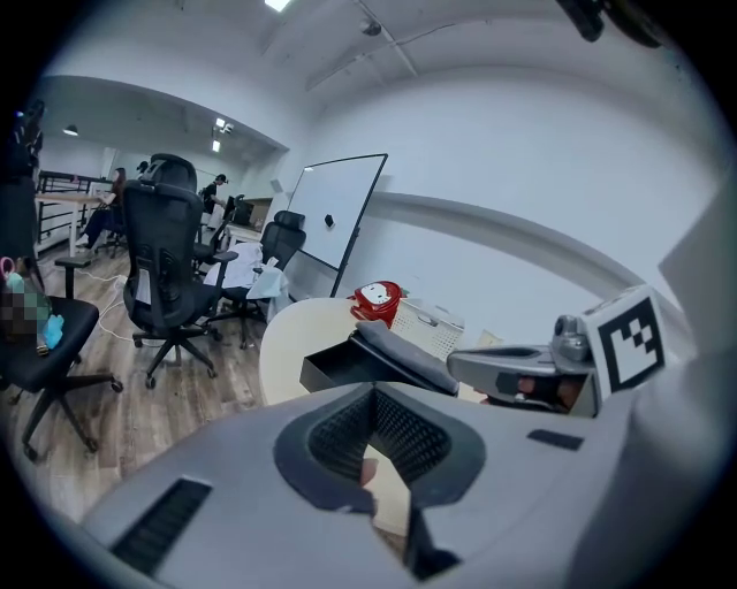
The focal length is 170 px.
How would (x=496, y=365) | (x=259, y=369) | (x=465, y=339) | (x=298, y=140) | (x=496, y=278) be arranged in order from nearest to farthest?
(x=496, y=365) < (x=259, y=369) < (x=496, y=278) < (x=465, y=339) < (x=298, y=140)

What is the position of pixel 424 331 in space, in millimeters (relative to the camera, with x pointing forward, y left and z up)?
(552, -179, -125)

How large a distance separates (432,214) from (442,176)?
25.2cm

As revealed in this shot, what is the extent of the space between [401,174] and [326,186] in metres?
0.66

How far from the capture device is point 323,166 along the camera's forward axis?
1.43 metres

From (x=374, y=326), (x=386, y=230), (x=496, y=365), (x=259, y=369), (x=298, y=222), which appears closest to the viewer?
(x=496, y=365)

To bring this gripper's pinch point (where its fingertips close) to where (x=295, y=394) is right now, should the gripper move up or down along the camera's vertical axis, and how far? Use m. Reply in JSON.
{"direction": "down", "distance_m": 0.109}

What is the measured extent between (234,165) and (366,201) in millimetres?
4925

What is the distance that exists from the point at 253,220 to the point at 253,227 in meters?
0.31

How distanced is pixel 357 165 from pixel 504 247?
1.17m

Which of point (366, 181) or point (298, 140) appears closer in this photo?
point (366, 181)

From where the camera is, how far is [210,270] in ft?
3.61

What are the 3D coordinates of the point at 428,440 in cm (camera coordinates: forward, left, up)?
(6.0, -2.6, -6.4)

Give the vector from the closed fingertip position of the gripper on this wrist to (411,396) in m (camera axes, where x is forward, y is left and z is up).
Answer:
(-0.023, -0.015, -0.004)

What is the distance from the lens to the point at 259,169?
10.864ft

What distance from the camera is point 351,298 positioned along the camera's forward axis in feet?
2.85

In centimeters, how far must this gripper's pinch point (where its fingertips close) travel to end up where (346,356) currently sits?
27.0

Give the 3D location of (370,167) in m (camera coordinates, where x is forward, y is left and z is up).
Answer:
(1.070, -0.002, 0.897)

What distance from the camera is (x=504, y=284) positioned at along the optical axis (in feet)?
2.65

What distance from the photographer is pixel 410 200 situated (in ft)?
3.63

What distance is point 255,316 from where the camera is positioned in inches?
58.85

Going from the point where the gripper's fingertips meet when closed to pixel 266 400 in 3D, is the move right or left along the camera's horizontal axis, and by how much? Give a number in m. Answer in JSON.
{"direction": "left", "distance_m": 0.161}

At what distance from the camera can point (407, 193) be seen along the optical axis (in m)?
1.03

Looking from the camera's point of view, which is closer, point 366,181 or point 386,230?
point 366,181

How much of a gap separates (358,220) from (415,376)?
1.03 m

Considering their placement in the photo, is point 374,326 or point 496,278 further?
point 496,278

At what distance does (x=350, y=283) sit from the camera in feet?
4.74
